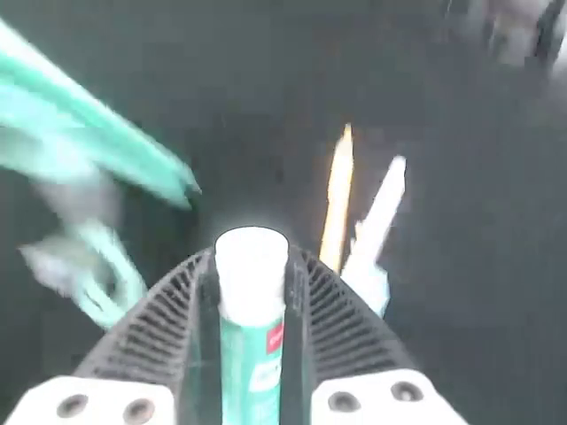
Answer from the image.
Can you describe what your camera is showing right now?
My dark gripper fingers are around a teal tube with a white cap, above a dark surface where a thin orange-yellow stick, a white pointed item and some blurry teal objects lie.
For the log: distance between the white-capped tube @ (x=252, y=355) and the teal tube @ (x=252, y=320) (centimeters)? Just the number.
1.5
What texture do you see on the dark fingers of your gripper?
They have a ribbed texture with rows of ridges.
Please tell me the depth of the white-capped tube @ (x=252, y=355) as seen from the camera. Report lengths in centimeters. Just the number.
13.1
